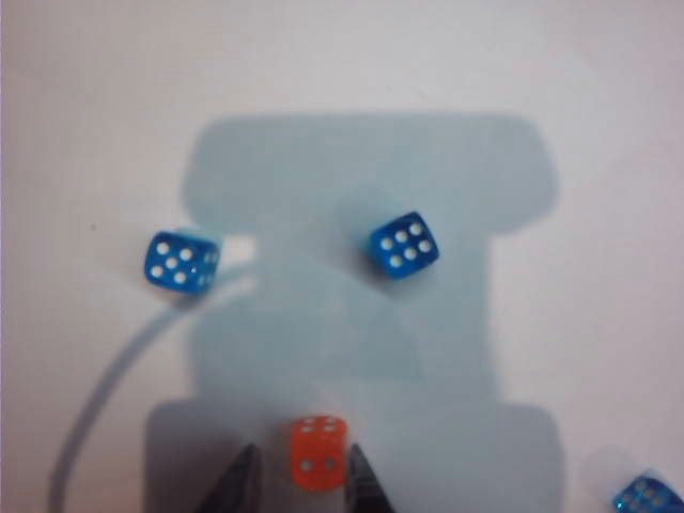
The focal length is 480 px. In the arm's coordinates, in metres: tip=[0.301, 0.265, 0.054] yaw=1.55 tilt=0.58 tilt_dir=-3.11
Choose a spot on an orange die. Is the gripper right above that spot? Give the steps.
Orange die: pixel (319, 437)
Where the gripper would land: (307, 432)
Error right in the picture ≈ 0.002 m
Error up in the picture ≈ -0.001 m
Picture right, in the arm's axes = (cos(yaw), sin(yaw)) = (cos(1.55), sin(1.55)) = (0.021, 1.000)
Picture up, in the arm's axes = (-sin(yaw), cos(yaw)) = (-1.000, 0.021)
Move = error right × picture right + error up × picture up = 0.002 × (0.021, 1.000) + (-0.001) × (-1.000, 0.021) = (0.001, 0.002) m
New position = tip + move = (0.301, 0.265) + (0.001, 0.002) = (0.302, 0.267) m
Length of the move = √(0.001² + 0.002²) = 0.002 m
Lined up (within 0.02 m)? 0.002 < 0.02, so yes
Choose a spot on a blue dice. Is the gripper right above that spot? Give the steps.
Blue dice: pixel (402, 246)
Where the gripper would land: (307, 432)
Error right in the picture ≈ 0.018 m
Error up in the picture ≈ 0.039 m
Picture right, in the arm's axes = (cos(yaw), sin(yaw)) = (cos(1.55), sin(1.55)) = (0.021, 1.000)
Picture up, in the arm's axes = (-sin(yaw), cos(yaw)) = (-1.000, 0.021)
Move = error right × picture right + error up × picture up = 0.018 × (0.021, 1.000) + 0.039 × (-1.000, 0.021) = (-0.039, 0.019) m
New position = tip + move = (0.301, 0.265) + (-0.039, 0.019) = (0.262, 0.284) m
Length of the move = √((-0.039)² + 0.019²) = 0.043 m
Lined up (within 0.02 m)? 0.043 ≥ 0.02, so no
